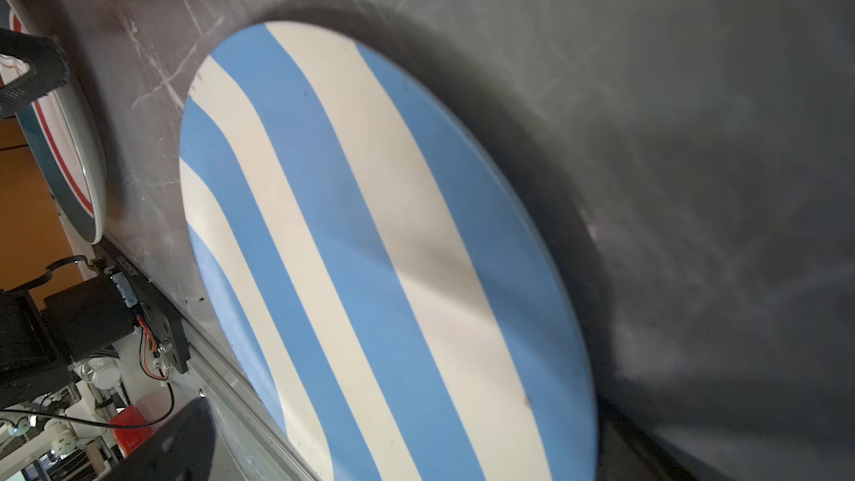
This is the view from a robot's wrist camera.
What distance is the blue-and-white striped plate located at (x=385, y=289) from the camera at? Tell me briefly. Close to 12.5 cm.
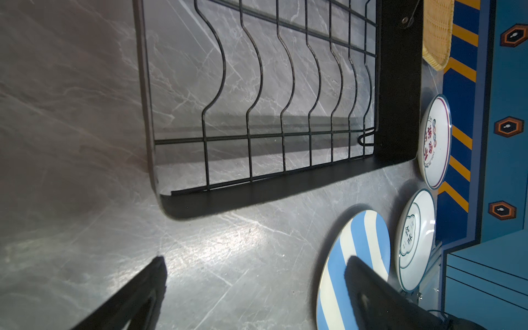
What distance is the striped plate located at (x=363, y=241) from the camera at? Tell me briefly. Close to 29.9 cm.
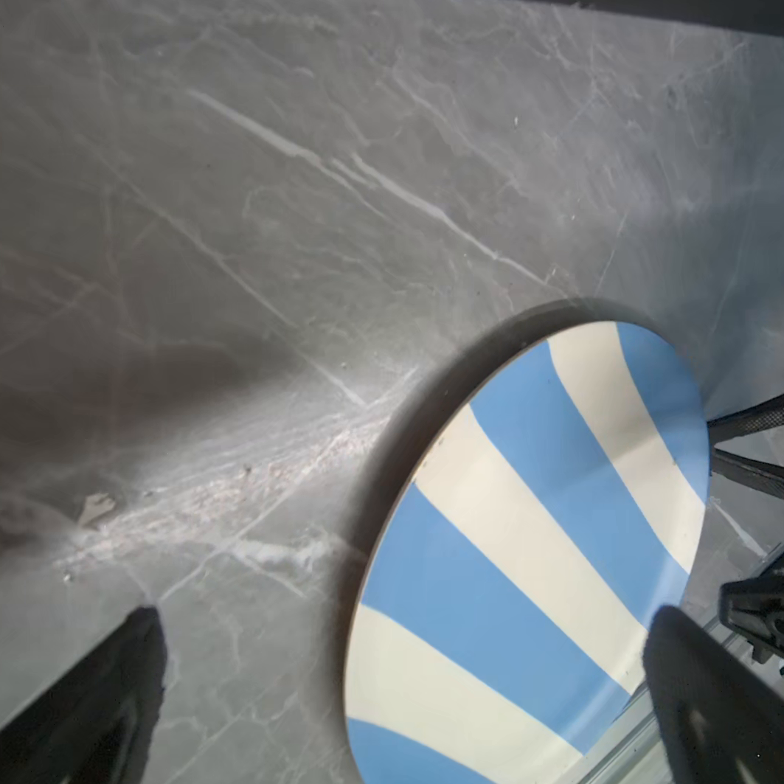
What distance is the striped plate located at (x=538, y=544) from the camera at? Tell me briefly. Close to 20.0 cm.
